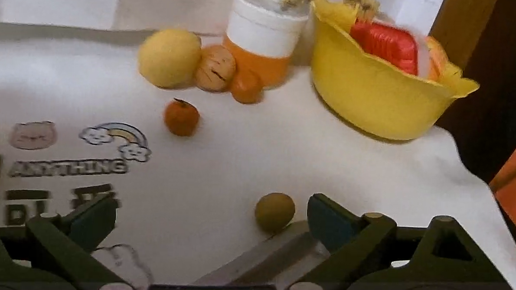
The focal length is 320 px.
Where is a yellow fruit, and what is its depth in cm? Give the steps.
Location: (170, 56)
Endpoints: (138, 58), (200, 58)
Span in pixels = 200 - 138 = 62 px
Actual span ≈ 5.9 cm
Depth = focal length * actual span / span in pixels = 320 * 5.9 / 62 = 30.5 cm
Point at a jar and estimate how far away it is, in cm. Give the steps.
Location: (264, 31)
Endpoints: (228, 20), (296, 45)
Span in pixels = sqrt((296 - 228)^2 + (45 - 20)^2) = 72 px
Actual span ≈ 7.4 cm
Depth = focal length * actual span / span in pixels = 320 * 7.4 / 72 = 32.9 cm
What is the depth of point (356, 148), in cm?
30.6
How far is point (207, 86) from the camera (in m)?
0.315
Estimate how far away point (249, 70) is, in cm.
32.0
